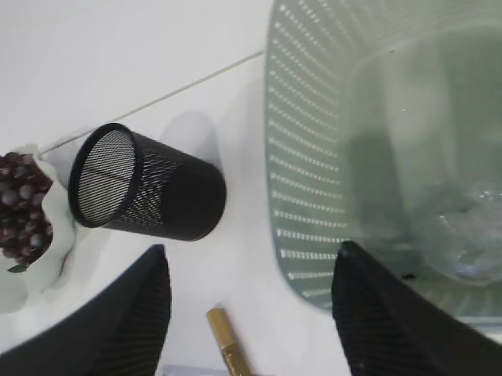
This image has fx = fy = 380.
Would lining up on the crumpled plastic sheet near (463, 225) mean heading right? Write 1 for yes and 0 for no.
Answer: 1
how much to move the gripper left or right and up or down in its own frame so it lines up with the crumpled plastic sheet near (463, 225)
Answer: Right 13.0 centimetres, down 5.2 centimetres.
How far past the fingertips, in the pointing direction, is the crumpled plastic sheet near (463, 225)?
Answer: 9.5 centimetres.
